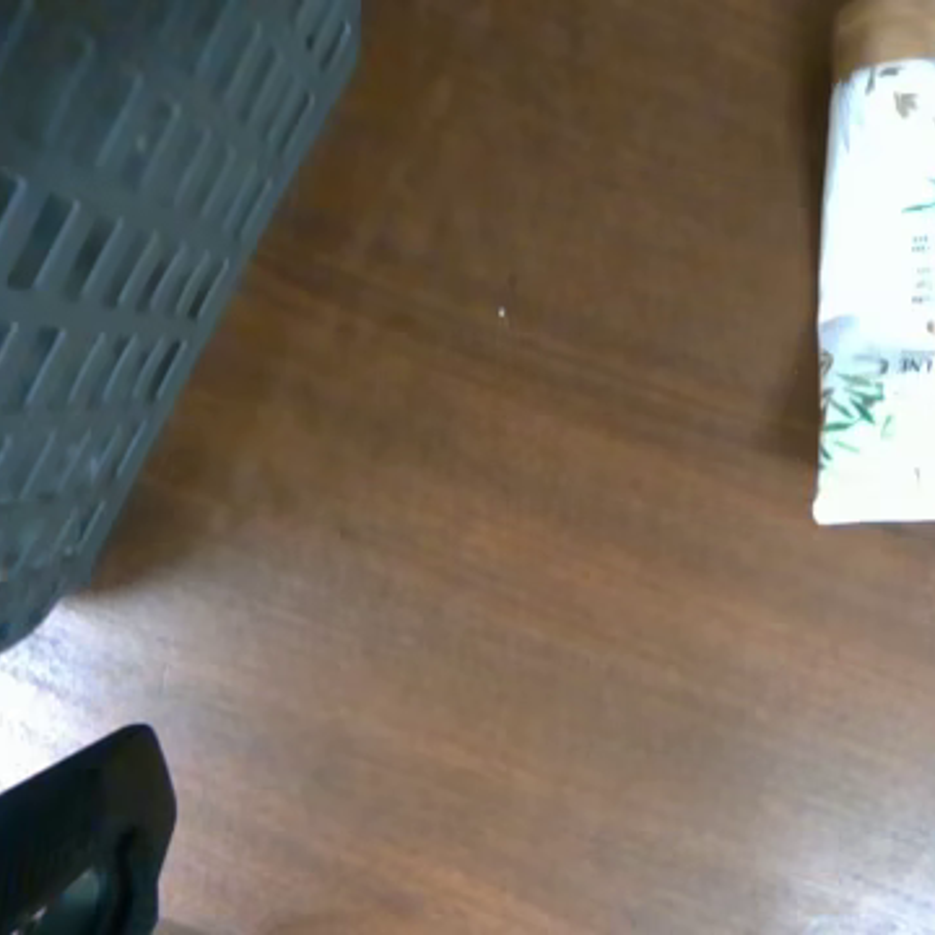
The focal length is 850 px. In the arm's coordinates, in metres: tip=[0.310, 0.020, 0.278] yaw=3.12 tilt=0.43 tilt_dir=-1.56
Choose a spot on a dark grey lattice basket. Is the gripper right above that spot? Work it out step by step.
Dark grey lattice basket: pixel (32, 154)
Spot straight below the gripper: (599, 527)
Gap right in the picture ≈ -0.135 m
Gap up in the picture ≈ 0.104 m
Picture right, in the arm's axes = (cos(yaw), sin(yaw)) = (cos(3.12), sin(3.12)) = (-1.000, 0.022)
Picture up, in the arm's axes = (-sin(yaw), cos(yaw)) = (-0.022, -1.000)
Move = gap right * picture right + gap up * picture up = -0.135 * (-1.000, 0.022) + 0.104 * (-0.022, -1.000) = (0.133, -0.107) m
Target = tip + move = (0.310, 0.020) + (0.133, -0.107) = (0.443, -0.087) m
Distance to move = sqrt(0.133^2 + (-0.107)^2) = 0.171 m
Lined up (within 0.02 m)? 0.171 >= 0.02, so no
